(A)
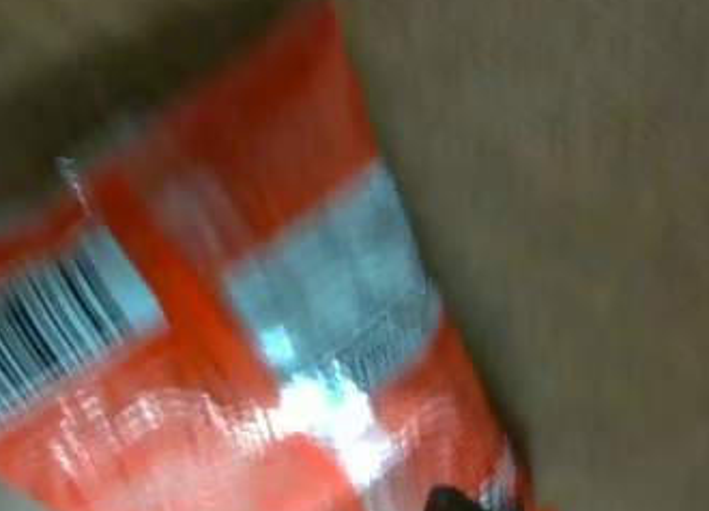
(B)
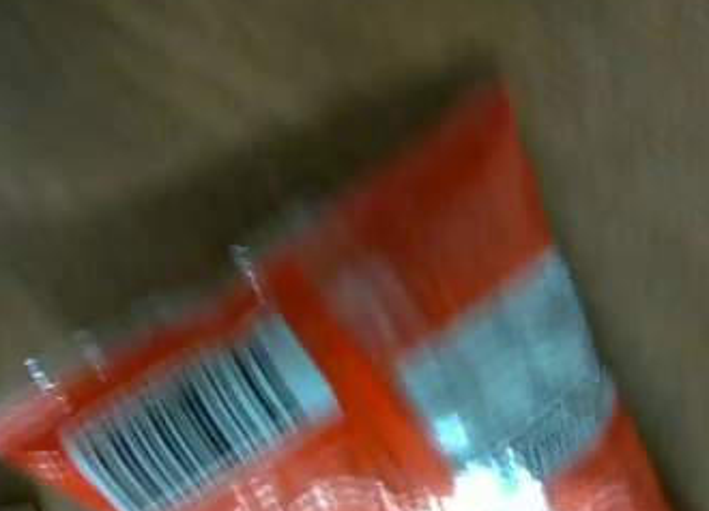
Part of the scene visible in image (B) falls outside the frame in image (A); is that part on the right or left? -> left
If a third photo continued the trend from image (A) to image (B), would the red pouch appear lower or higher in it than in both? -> lower
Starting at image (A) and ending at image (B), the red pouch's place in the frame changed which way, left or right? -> right
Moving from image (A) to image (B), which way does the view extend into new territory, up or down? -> up
